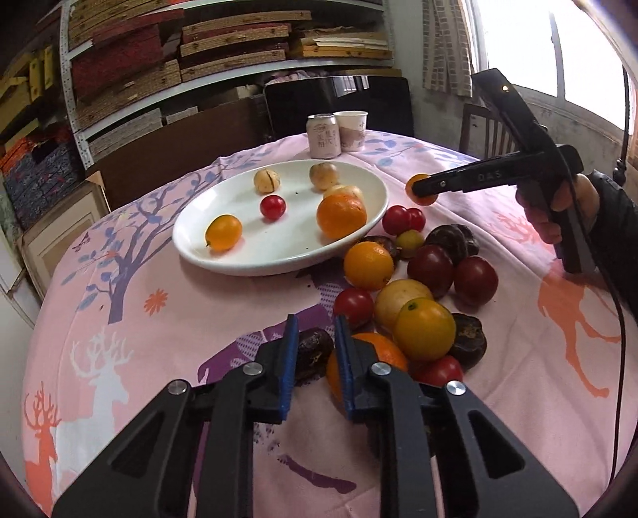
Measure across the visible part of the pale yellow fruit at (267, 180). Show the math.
Actual size ~ 3.9 cm
Edges: (253, 180), (280, 180)
Size in the image = 280 - 253 = 27 px
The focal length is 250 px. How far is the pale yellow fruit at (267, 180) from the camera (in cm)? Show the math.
Depth = focal length * actual size / size in the image = 250 * 3.9 / 27 = 36.1 cm
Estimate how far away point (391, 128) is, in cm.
131.4
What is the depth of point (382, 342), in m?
0.123
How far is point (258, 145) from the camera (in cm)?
110.2
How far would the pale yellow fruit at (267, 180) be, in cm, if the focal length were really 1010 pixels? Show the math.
Depth = focal length * actual size / size in the image = 1010 * 3.9 / 27 = 145.9 cm
